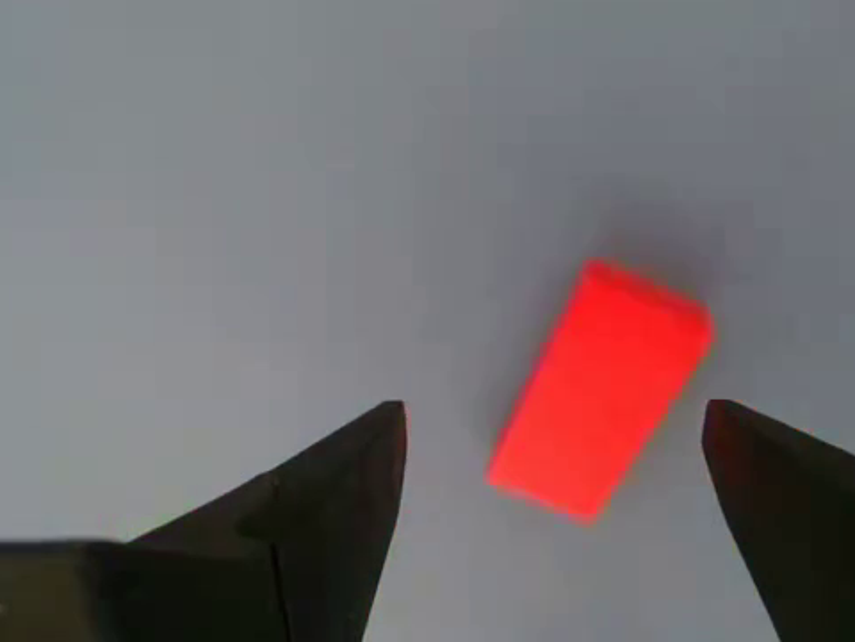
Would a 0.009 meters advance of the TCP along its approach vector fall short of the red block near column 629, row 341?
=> yep
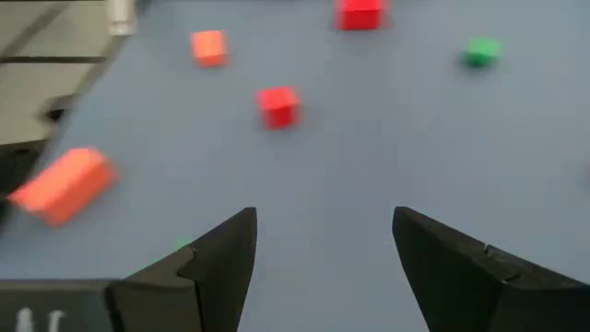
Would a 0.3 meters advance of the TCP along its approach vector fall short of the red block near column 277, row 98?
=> nope
